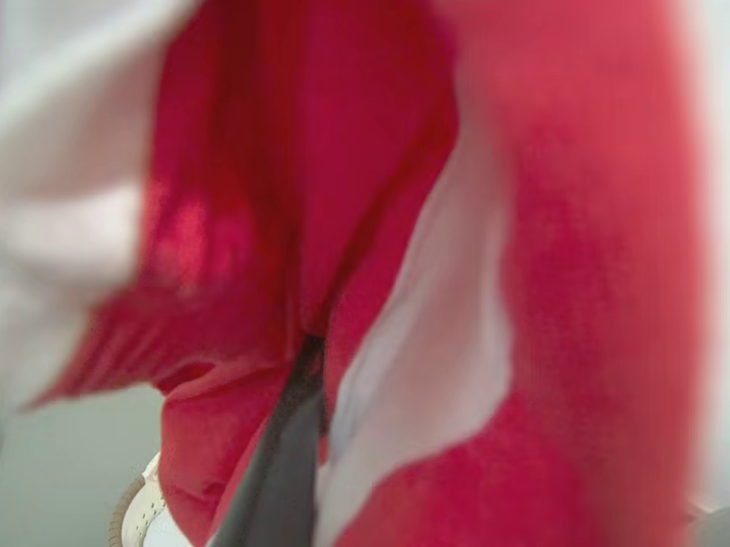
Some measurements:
Q: Can you measure the spot at x=87, y=526 to the spot at x=105, y=428? Answer in mm. No need to be exact.
A: Approximately 135 millimeters.
Q: What's the depth of the spot at x=105, y=428 in this frame? Answer in mm. No need to be exact.
A: I'd say 509 millimeters.
Q: I want to know how far the spot at x=74, y=476 is from the camera. Answer in mm. No need to be exact.
A: 500 millimeters, roughly.
Q: Distance of the spot at x=81, y=456 from the lens? Answer in mm. No need to be exact.
A: 522 millimeters, roughly.
Q: Please tell me the depth of the spot at x=87, y=526 as seen from the camera. Answer in mm. No need to be exact.
A: Maybe 460 millimeters.
